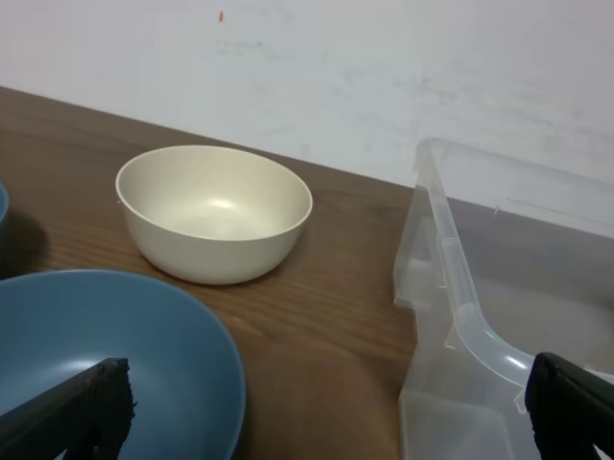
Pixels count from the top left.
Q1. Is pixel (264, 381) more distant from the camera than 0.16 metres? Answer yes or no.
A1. Yes

